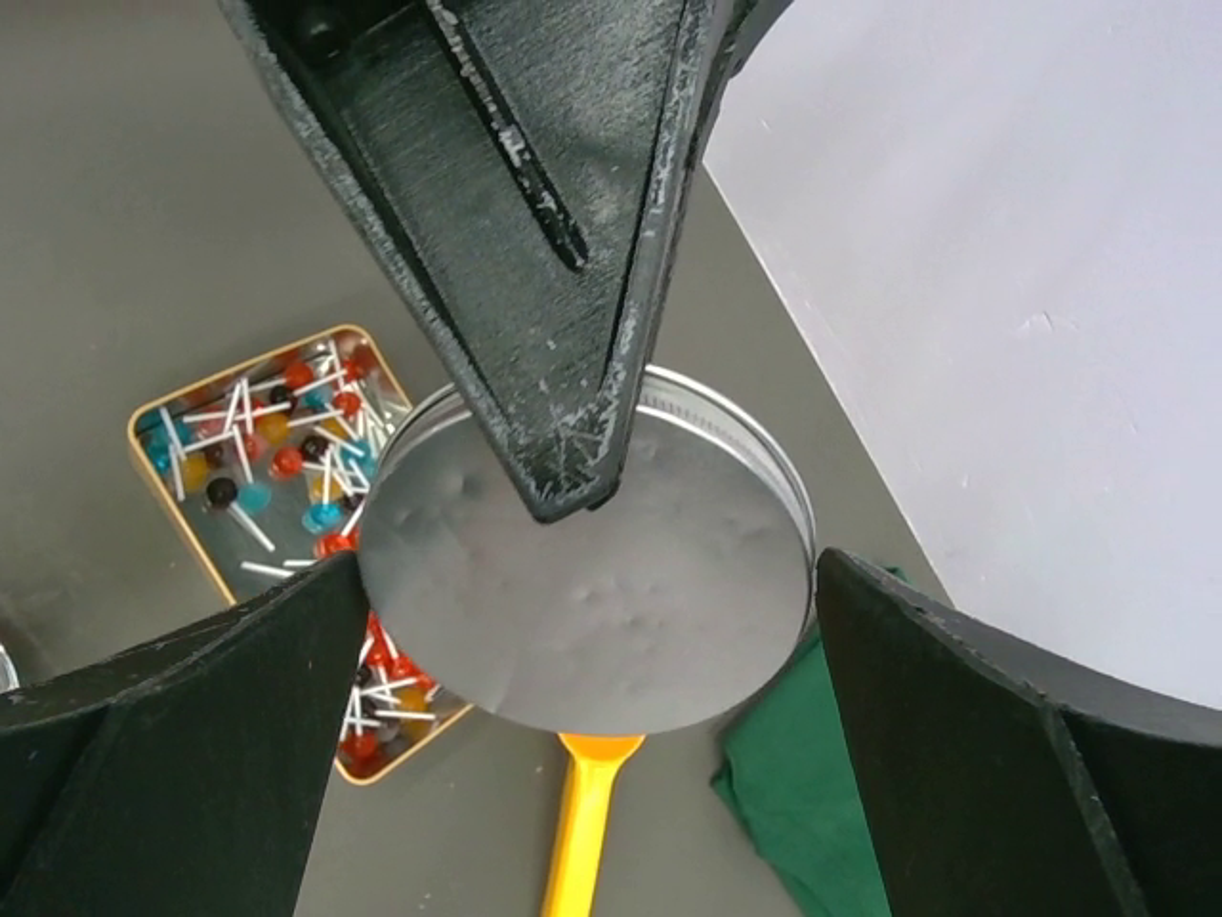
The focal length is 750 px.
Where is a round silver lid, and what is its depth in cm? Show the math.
Pixel: (634, 616)
Edges: (366, 581), (812, 535)
Span in the image = sqrt((812 - 366)^2 + (581 - 535)^2) = 448 px
Physical span: about 8.0 cm
Depth = focal length * physical span / span in the image = 750 * 8.0 / 448 = 13.4 cm
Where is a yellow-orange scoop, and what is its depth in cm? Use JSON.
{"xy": [600, 755], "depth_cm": 39.9}
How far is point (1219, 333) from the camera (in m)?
0.42
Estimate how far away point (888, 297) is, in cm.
54.6
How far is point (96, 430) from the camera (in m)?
0.34
